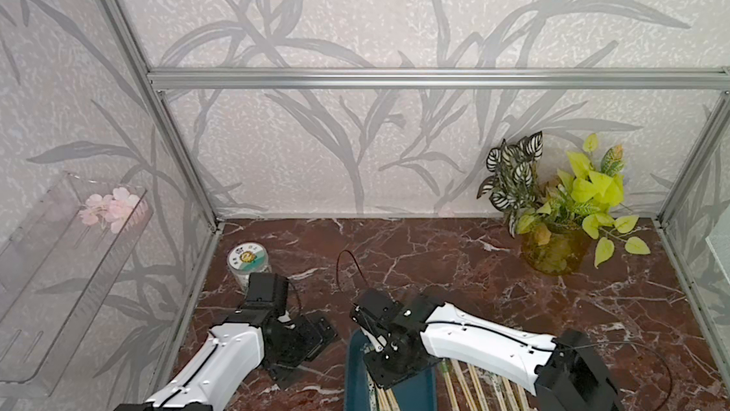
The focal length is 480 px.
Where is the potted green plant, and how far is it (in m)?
(553, 218), 0.981 m
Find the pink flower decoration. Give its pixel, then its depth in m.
(120, 208), 0.772 m
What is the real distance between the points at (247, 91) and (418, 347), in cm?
67.8
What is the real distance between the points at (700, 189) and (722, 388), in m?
0.474
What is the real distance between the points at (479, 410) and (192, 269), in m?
0.779
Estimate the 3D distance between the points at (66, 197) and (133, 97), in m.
0.271
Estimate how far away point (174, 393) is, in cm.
48.4
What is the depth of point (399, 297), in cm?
107.4
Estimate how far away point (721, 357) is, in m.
1.030
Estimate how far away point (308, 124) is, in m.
1.065
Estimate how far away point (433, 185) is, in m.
1.208
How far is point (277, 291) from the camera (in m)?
0.753
